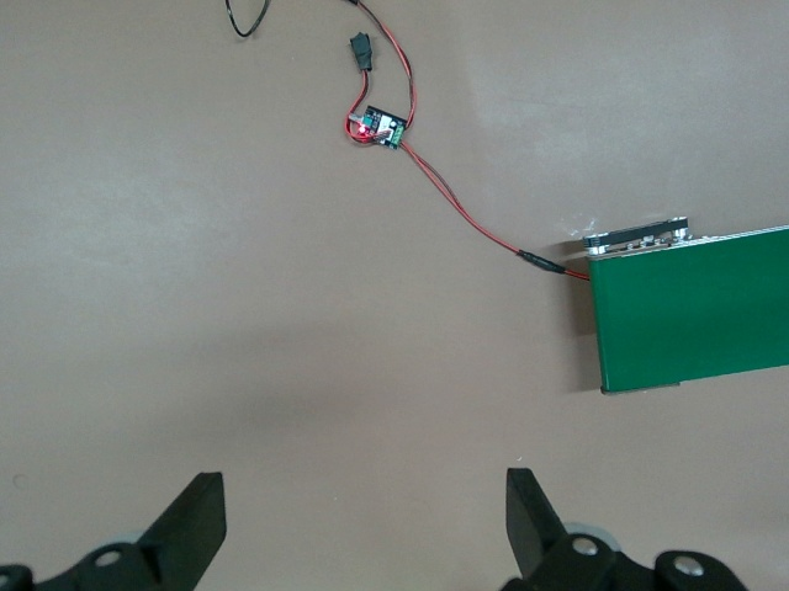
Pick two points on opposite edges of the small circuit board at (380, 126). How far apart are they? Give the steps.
Actual size ≈ 4.9 cm
Opposite edges: (361, 119), (401, 135)
Size in pixels = √((401 - 361)² + (135 - 119)²) = 43 px
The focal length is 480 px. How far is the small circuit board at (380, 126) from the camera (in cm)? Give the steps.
Distance from the camera = focal length · actual size / size in pixels = 480 · 4.9 / 43 = 54.7 cm
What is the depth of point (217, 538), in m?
0.14
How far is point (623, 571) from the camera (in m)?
0.10
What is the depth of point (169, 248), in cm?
59.1
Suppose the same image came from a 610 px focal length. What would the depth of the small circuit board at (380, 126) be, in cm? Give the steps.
Distance from the camera = focal length · actual size / size in pixels = 610 · 4.9 / 43 = 69.5 cm
